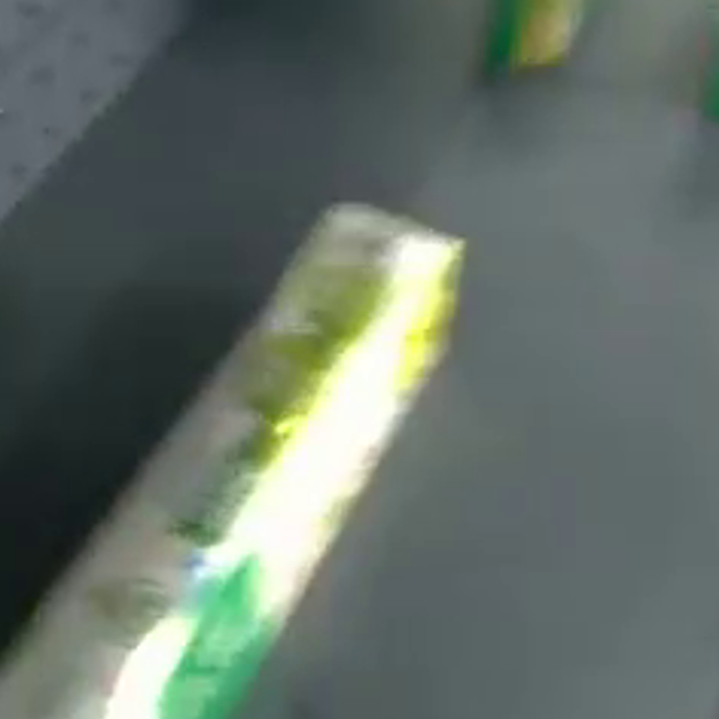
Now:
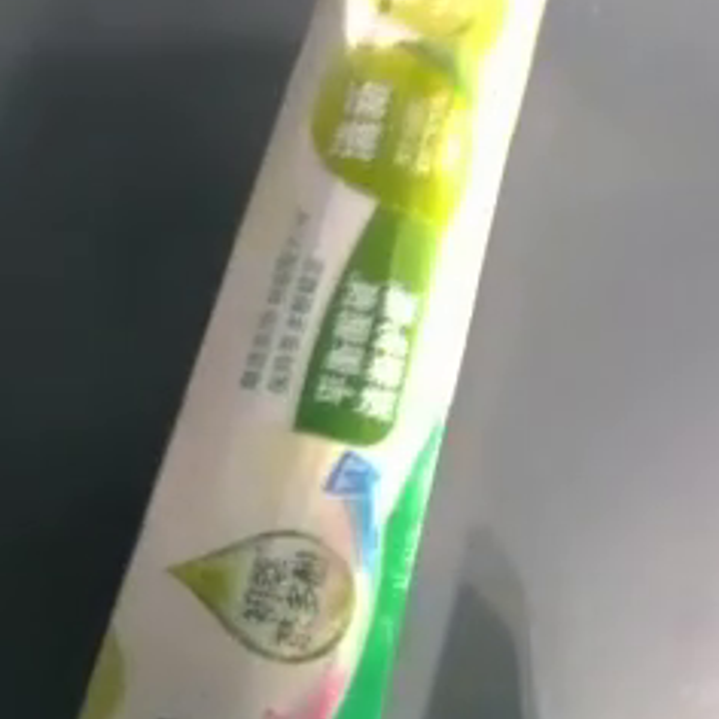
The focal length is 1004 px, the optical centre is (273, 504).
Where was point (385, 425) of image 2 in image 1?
[218, 536]
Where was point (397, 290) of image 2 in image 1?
[248, 466]
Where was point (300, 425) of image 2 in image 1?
[173, 529]
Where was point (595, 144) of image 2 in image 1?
[472, 416]
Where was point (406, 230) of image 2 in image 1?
[271, 436]
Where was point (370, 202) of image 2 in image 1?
[255, 419]
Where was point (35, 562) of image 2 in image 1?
[30, 594]
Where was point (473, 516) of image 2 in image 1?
[311, 630]
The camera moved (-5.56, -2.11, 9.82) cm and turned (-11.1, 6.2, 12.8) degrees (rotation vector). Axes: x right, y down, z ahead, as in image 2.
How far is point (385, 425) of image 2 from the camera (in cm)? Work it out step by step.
Same point in image 1: (218, 536)
Lens distortion: small
Corrected for the turn = (218, 536) rotated by (11.1, -6.2, -12.8) degrees = (94, 365)
Parallax in x = 94 - 385 = -291 px
Pixels from centre = 94 - 273 = -179 px
Depth = (focal length · move right - pixels from centre · move ahead) / parallax = (1004 · (-5.56) - (-179) · 9.82) / (-291) = (-5582.24 - (-1757.78)) / (-291) = -3824.46 / (-291) = 13.1 cm
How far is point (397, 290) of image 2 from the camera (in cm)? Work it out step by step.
Same point in image 1: (248, 466)
Lens distortion: small
Corrected for the turn = (248, 466) rotated by (11.1, -6.2, -12.8) degrees = (107, 287)
Parallax in x = 107 - 397 = -290 px
Pixels from centre = 107 - 273 = -166 px
Depth = (focal length · move right - pixels from centre · move ahead) / parallax = (1004 · (-5.56) - (-166) · 9.82) / (-290) = (-5582.24 - (-1630.12)) / (-290) = -3952.12 / (-290) = 13.6 cm
